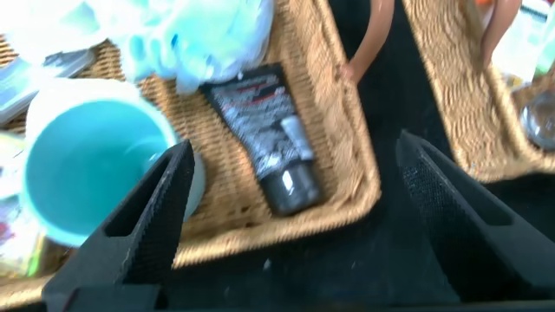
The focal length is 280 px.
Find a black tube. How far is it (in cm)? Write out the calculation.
Pixel: (264, 134)
Opposite edges: (241, 78), (293, 212)
Size in pixels = √((293 − 241)² + (212 − 78)²) = 144 px
Physical size ≈ 11.8 cm
Depth = focal length × physical size / size in pixels = 280 × 11.8 / 144 = 22.9 cm
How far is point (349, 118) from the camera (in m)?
0.203
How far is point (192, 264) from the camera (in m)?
0.234
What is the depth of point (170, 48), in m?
0.197
